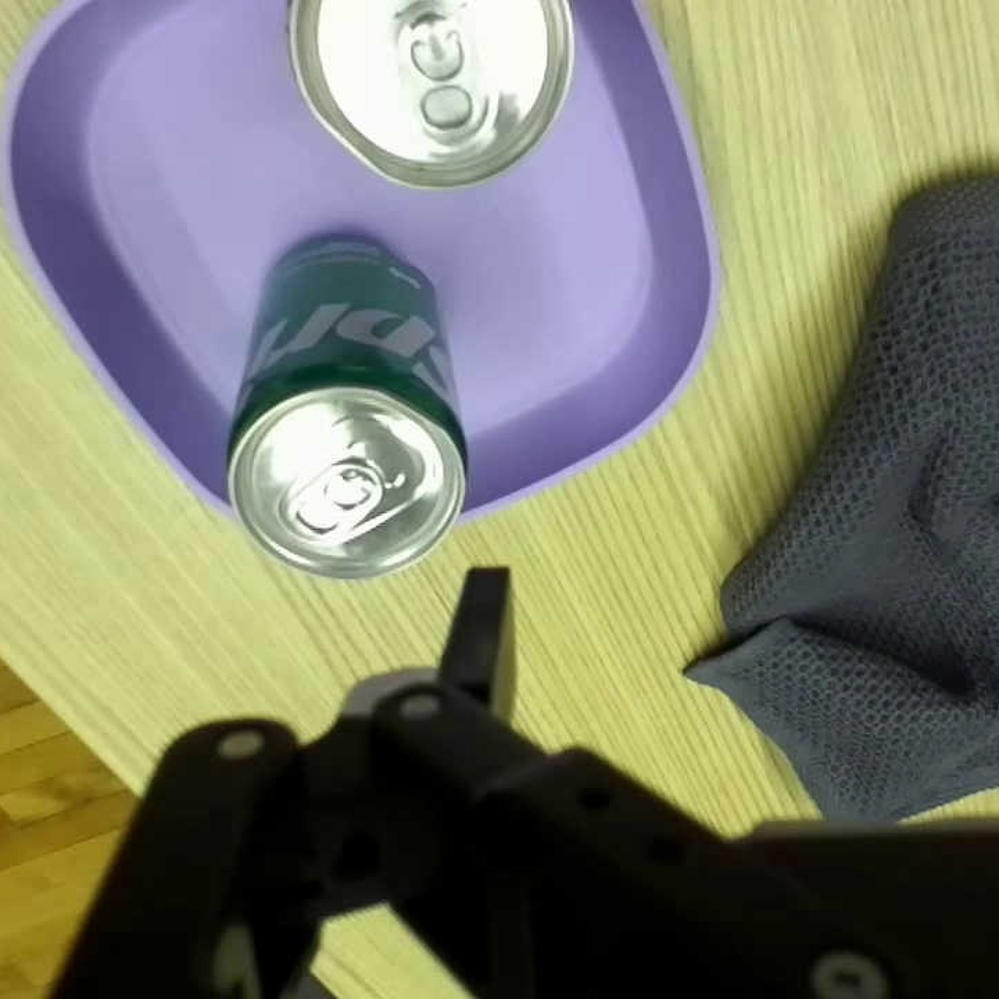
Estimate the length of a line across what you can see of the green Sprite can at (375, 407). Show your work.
Physical size: about 5.1 cm
Opposite edges: (238, 402), (457, 411)
Apparent size = sqrt((457 - 238)^2 + (411 - 402)^2) = 219 px
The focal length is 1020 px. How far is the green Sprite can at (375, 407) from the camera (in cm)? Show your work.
Depth = focal length * physical size / apparent size = 1020 * 5.1 / 219 = 23.8 cm
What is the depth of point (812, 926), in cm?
7.5
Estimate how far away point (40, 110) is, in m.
0.273
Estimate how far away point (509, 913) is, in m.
0.098
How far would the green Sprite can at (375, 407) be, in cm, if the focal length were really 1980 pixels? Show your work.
Depth = focal length * physical size / apparent size = 1980 * 5.1 / 219 = 46.1 cm
